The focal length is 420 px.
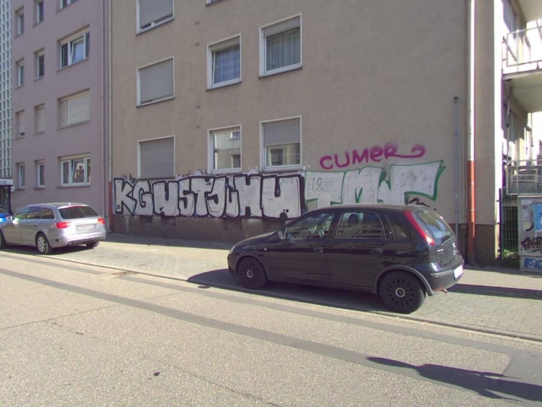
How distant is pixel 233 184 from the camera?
13163 millimetres

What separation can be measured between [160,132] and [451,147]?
31.4 feet

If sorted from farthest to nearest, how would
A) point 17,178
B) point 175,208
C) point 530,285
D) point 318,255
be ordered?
1. point 17,178
2. point 175,208
3. point 530,285
4. point 318,255

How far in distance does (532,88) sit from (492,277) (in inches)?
210

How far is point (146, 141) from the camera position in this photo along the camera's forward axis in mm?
15496

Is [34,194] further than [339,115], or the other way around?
[34,194]

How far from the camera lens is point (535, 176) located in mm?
10086

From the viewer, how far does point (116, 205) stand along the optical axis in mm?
16556

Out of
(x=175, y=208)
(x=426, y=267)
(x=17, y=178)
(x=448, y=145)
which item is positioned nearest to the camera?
(x=426, y=267)

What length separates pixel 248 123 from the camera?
12.8 m

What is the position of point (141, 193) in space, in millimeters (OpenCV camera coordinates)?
(-4938, -369, 15652)

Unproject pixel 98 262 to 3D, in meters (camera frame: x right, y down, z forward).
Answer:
(-4.41, 1.49, 10.41)

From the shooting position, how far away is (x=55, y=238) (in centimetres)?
1133

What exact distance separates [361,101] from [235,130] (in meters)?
4.09

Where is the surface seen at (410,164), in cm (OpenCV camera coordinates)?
(313, -86, 1026)

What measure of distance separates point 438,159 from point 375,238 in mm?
4528

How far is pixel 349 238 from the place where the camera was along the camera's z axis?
6598mm

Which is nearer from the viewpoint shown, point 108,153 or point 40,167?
point 108,153

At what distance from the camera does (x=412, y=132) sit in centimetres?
1024

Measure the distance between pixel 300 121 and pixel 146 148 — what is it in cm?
669

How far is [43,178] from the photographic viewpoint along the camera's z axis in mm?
21154

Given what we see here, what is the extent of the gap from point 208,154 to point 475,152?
24.8 ft

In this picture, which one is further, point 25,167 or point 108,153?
point 25,167
